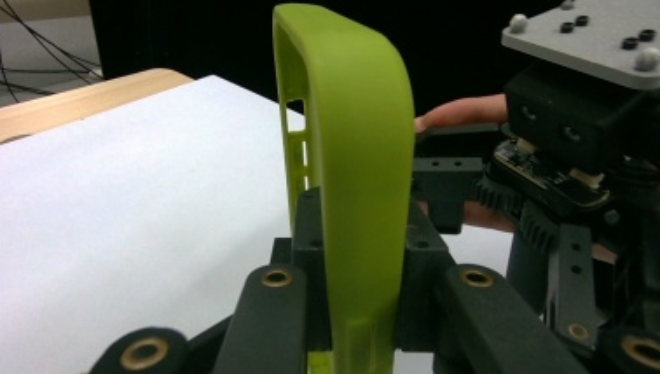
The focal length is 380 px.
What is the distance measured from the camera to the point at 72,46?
1864 millimetres

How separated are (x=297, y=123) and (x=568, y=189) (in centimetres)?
36.0

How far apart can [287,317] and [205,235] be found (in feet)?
0.840

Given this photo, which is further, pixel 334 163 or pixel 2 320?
pixel 2 320

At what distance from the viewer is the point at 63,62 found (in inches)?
68.68

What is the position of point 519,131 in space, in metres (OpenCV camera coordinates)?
(0.078, -0.023, 0.157)

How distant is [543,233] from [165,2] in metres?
1.350

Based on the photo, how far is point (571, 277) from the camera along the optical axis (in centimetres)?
12.1

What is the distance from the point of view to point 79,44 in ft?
6.231

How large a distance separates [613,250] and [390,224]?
124mm

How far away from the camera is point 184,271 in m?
0.267

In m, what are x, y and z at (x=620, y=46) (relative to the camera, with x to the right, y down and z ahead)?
(0.092, -0.044, 0.122)

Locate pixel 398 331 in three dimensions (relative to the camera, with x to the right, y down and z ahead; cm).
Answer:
(1.5, 3.1, 8.1)

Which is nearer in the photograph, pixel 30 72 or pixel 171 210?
pixel 171 210

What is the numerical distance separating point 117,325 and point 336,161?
0.747ft

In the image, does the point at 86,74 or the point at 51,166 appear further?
the point at 86,74

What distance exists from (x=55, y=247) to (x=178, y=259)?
84 millimetres

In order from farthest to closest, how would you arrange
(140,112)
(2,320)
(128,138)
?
(140,112)
(128,138)
(2,320)

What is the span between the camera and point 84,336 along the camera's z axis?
0.707 ft

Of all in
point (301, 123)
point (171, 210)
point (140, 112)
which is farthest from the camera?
point (301, 123)

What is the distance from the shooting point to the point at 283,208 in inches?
13.53

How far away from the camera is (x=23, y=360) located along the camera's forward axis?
19.8 cm

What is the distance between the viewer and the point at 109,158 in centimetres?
34.5
